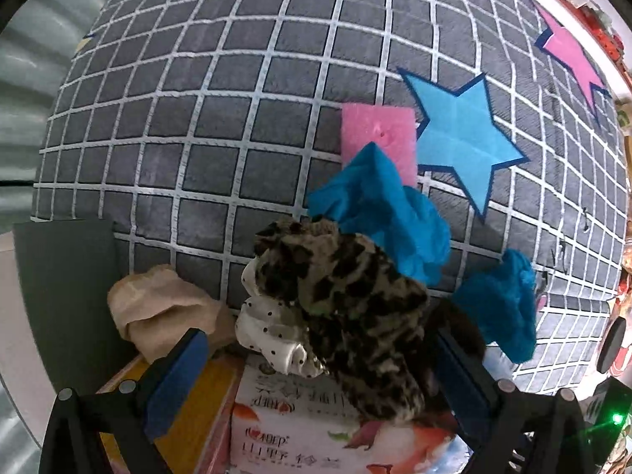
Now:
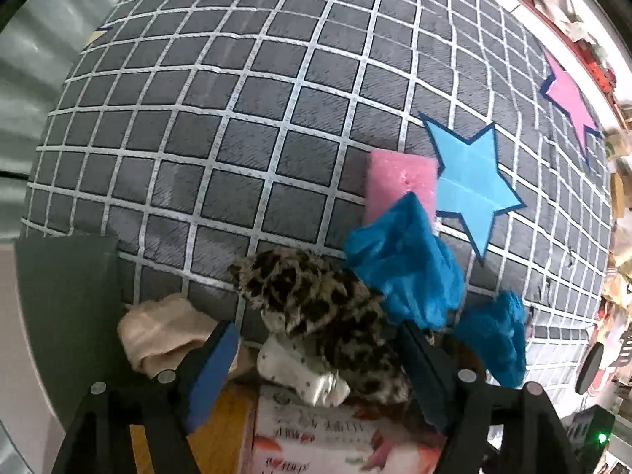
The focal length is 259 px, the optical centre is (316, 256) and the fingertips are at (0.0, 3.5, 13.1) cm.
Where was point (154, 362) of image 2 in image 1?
[138, 328]
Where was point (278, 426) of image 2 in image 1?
[258, 394]
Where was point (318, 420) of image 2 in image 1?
[303, 390]
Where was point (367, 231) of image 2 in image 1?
[328, 189]
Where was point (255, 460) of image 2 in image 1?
[234, 429]
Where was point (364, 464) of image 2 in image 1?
[349, 441]
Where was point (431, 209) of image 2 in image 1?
[411, 161]
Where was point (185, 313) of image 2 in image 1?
[170, 282]
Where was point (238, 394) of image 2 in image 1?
[226, 363]
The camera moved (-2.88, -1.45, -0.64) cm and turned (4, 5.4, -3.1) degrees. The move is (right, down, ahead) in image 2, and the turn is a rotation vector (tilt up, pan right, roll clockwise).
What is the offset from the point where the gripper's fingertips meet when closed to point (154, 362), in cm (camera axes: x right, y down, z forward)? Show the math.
Match in image 1: (138, 328)
Lens distortion: too large to triangulate
Estimated depth ≈ 11.5 cm
Right of the camera ≈ -9.1 cm
Down from the camera ≈ 5.9 cm
Offset = (right, down, depth) - fingertips = (-9.1, 5.9, 11.5) - (0.0, 3.5, 13.1) = (-9.1, 2.4, -1.6) cm
If I closed now, would that point be between the fingertips? no
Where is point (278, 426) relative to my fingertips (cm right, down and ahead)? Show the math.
Match in image 1: (258, 394)
Lens distortion: noticeable, but triangulation still works here
With the camera's turn undone = (258, 394) rotated by (-4, -5.4, 3.1) degrees = (220, 418)
Shift in x = 220 - 278 = -58 px
Pixels from centre = 220 - 316 = -96 px
Depth = (focal length × move right - pixels from centre × move ahead) / shift = (259 × (-2.88) - (-96) × (-0.64)) / (-58) = (-745.92 - 61.44) / (-58) = -807.36 / (-58) = 13.9 cm
Right of the camera ≈ -2.4 cm
Down from the camera ≈ 10.9 cm
Offset = (right, down, depth) - fingertips = (-2.4, 10.9, 13.9) - (0.0, 3.5, 13.1) = (-2.4, 7.4, 0.8) cm
If I closed now, would that point be between the fingertips? no
